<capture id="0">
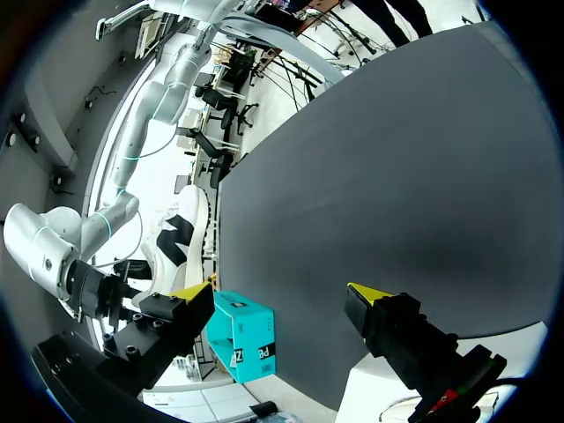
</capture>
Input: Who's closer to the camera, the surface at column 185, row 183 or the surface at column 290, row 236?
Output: surface at column 290, row 236
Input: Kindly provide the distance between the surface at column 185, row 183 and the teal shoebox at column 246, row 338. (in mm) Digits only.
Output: 3007
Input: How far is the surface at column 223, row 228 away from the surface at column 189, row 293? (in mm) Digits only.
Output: 1036
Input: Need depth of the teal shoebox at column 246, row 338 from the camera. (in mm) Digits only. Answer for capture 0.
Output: 502
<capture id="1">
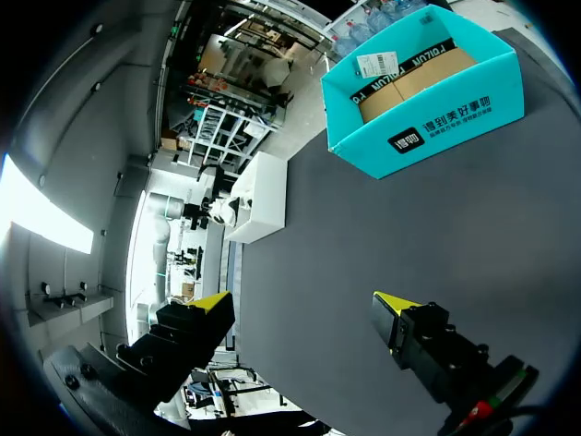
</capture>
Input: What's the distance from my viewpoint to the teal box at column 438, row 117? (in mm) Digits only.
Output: 208
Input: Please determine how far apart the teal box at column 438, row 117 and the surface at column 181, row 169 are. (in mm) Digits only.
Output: 5181
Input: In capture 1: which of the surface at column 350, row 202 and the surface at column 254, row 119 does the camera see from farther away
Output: surface at column 254, row 119
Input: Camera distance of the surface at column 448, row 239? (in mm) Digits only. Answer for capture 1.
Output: 249
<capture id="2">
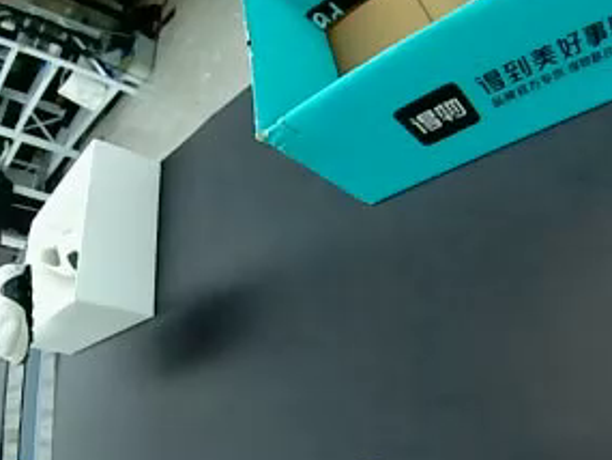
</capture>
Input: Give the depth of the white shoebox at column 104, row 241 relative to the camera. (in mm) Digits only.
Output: 655
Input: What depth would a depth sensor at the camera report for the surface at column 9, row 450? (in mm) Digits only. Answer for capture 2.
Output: 1116
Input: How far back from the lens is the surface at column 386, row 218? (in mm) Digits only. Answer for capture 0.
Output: 326
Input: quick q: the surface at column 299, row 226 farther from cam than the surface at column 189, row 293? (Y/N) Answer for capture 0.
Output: Y.
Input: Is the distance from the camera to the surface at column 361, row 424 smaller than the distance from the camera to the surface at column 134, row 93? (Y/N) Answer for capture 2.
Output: Y.
